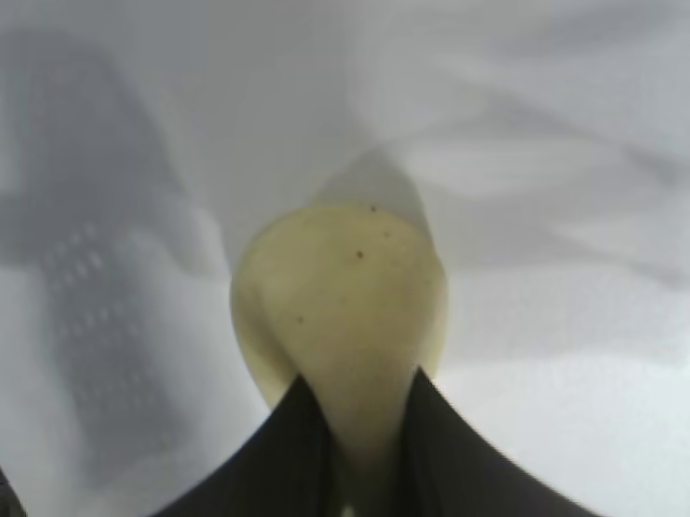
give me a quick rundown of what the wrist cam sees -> A pale yellow item with a few small dark specks is at the dark gripper at the bottom of the frame. Behind it is a whitish surface with soft grey shadows across it. The image is fairly blurry.
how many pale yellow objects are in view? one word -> One
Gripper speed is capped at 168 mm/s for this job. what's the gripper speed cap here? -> 168 mm/s
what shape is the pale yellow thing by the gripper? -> It's rounded and wide at the far end, narrowing toward the gripper.
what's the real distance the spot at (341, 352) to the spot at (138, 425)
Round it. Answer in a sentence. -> The distance is about 4 inches.
